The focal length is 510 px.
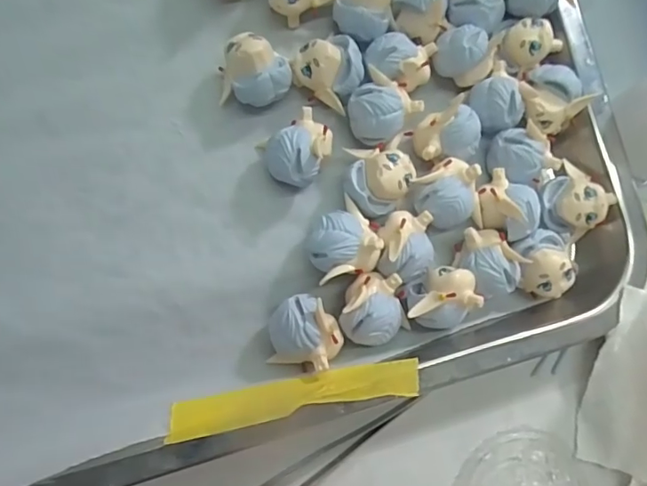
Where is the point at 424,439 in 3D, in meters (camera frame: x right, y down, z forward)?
(0.042, 0.082, 0.209)

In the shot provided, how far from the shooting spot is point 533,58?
0.215m

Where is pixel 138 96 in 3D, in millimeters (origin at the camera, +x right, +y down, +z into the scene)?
(-76, -60, 213)

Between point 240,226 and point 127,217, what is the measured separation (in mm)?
44

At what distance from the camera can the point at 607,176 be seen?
0.216 meters

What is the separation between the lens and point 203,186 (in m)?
0.209

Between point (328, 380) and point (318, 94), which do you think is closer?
point (328, 380)

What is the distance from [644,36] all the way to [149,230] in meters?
0.274

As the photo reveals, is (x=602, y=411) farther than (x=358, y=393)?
Yes

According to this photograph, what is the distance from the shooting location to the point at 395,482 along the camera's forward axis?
20.6cm

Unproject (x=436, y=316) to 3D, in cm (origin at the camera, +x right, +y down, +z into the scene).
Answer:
(4.4, 2.8, 19.3)

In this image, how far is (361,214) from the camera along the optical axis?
200mm

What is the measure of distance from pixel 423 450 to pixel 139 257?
14.0 cm

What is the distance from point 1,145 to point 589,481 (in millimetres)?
278

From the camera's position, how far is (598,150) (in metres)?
0.217

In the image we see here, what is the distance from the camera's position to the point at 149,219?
0.673 ft

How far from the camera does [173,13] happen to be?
0.217m

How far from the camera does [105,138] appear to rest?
0.685ft

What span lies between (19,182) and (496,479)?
0.739 ft

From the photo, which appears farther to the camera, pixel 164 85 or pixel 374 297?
pixel 164 85

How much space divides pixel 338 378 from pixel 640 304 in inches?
5.04
